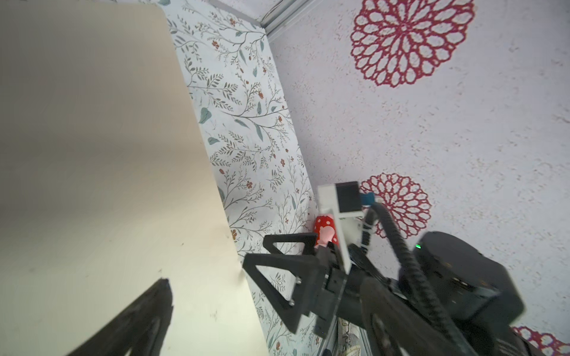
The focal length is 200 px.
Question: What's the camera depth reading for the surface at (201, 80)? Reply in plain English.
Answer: About 0.322 meters from the camera.

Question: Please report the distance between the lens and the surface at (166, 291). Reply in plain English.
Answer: It's about 0.093 meters away.

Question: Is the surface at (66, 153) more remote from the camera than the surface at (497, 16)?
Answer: no

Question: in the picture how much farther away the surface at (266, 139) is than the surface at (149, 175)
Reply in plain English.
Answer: The surface at (266, 139) sits 0.245 meters further back.

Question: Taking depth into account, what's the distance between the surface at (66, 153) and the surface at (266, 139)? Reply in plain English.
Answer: Just about 0.320 meters.

